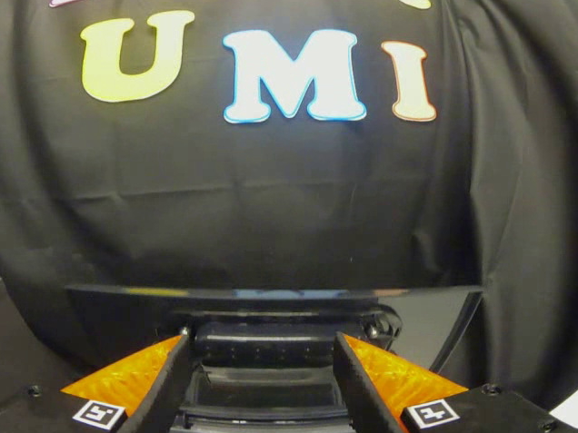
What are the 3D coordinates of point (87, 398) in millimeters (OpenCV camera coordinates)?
(-69, 73, 67)

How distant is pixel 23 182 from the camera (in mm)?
582

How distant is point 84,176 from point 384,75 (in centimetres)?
90.0

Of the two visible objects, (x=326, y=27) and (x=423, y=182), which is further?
(x=423, y=182)

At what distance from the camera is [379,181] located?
821 mm

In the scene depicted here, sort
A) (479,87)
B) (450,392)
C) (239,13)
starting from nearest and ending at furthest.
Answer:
(450,392) < (239,13) < (479,87)

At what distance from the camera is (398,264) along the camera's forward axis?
3.037 ft

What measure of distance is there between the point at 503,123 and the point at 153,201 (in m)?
1.049

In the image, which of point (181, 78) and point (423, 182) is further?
point (423, 182)

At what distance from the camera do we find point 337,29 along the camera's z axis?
686 mm

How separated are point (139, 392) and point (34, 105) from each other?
2.954 feet

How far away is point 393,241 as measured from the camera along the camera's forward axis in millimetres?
890

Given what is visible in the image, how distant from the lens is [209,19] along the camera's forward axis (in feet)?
2.066

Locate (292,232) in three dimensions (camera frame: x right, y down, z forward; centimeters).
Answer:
(0.9, 5.1, 80.5)

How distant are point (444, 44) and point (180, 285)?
1.268 m

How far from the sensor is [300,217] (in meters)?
0.798

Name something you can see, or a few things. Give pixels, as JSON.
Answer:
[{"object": "top-loading washing machine", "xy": [261, 430]}]

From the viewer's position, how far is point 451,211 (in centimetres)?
84.9
